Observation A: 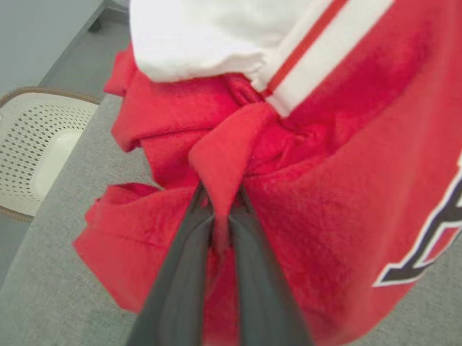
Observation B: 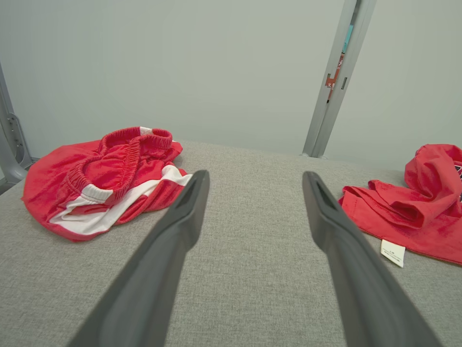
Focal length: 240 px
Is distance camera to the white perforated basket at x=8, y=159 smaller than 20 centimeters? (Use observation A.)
No.
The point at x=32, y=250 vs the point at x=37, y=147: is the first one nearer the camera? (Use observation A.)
Yes.
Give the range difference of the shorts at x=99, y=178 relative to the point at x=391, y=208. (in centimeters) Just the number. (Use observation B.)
-4.6
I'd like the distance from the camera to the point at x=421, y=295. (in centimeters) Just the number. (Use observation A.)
13.8
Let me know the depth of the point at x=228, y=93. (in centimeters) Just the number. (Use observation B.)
69.6
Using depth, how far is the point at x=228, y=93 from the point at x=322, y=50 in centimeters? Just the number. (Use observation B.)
29.0
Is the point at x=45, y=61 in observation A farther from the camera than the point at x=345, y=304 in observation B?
Yes.
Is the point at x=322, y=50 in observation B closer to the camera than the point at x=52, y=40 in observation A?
No.
